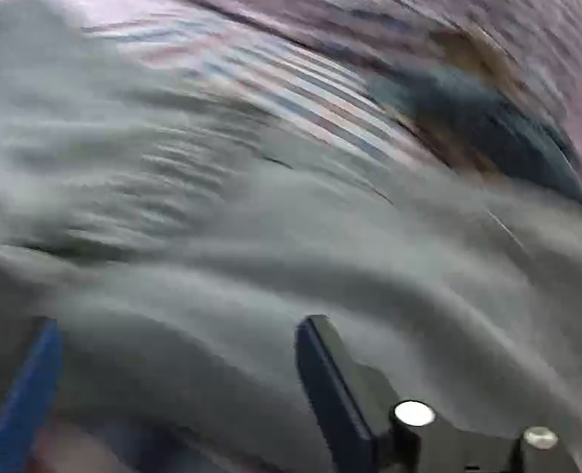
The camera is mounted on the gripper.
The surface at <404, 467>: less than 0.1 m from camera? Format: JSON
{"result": true}
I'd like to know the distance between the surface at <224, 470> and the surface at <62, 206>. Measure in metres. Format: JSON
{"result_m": 0.169}
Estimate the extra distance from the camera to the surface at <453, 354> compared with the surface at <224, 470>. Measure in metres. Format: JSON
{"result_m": 0.041}
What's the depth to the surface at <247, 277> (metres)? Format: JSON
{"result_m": 0.238}
